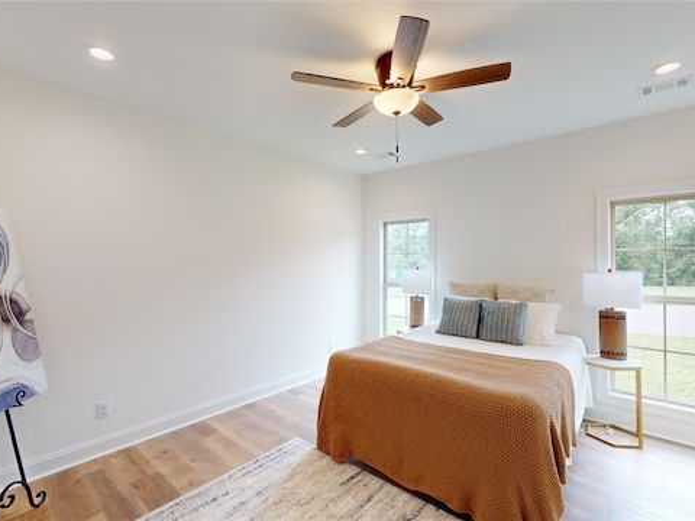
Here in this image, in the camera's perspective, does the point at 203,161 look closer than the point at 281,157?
Yes

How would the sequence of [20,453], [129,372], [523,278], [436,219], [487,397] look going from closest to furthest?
[487,397]
[20,453]
[129,372]
[523,278]
[436,219]

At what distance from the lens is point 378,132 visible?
3.13 meters

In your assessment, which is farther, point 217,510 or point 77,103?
point 77,103

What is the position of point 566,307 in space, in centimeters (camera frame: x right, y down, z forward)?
(208, 45, 316)

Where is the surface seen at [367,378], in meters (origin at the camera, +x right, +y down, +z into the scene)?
(0.13, 0.80, 2.25)

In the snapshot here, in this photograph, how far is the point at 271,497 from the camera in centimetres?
203

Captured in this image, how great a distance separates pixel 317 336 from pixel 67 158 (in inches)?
116

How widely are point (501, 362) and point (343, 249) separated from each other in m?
2.66

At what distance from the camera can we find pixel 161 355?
283cm

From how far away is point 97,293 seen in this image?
2487mm

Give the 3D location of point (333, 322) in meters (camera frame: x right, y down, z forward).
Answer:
(-0.19, 0.81, 4.41)

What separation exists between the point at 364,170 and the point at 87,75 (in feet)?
9.83

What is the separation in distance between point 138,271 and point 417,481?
254 cm

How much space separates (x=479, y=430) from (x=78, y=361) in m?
2.70

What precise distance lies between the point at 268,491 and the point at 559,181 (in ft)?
11.6

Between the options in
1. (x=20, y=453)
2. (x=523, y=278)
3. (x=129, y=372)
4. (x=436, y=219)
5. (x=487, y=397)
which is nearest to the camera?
(x=487, y=397)

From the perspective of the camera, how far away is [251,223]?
11.4 ft

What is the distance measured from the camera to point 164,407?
9.30 feet

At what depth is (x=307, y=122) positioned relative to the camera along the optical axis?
9.55ft

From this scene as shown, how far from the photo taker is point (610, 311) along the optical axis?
2729mm

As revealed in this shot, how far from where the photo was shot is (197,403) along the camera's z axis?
9.98ft

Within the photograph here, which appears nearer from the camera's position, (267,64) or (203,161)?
(267,64)
